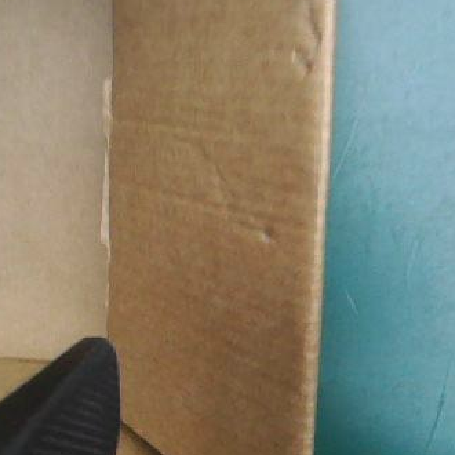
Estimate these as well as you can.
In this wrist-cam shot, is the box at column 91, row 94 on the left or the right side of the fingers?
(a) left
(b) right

(a) left

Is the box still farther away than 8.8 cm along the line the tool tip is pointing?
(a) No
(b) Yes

(b) Yes

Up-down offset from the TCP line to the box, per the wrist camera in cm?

Up 1.8 cm

